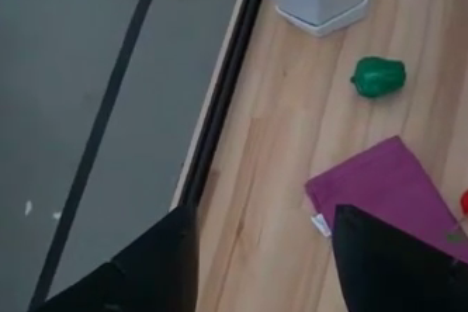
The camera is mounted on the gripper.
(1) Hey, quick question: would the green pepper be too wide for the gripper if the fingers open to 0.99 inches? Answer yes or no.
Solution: Yes
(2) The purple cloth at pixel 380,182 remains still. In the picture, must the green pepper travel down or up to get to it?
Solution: Down
